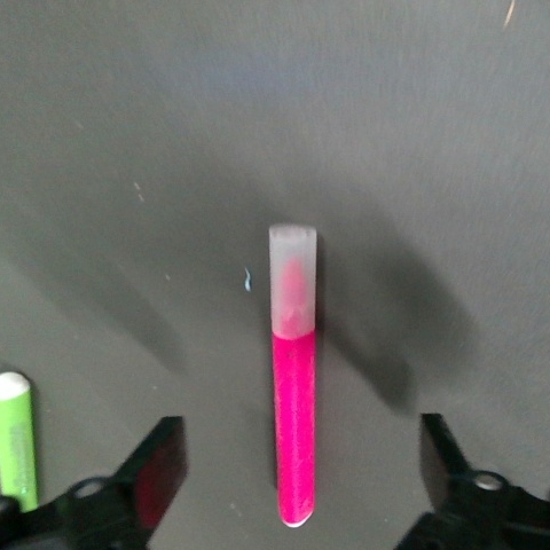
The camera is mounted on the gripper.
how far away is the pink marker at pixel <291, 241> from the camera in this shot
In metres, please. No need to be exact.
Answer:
I'd say 0.14 metres.
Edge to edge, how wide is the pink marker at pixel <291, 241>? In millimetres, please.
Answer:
Somewhere near 14 millimetres.
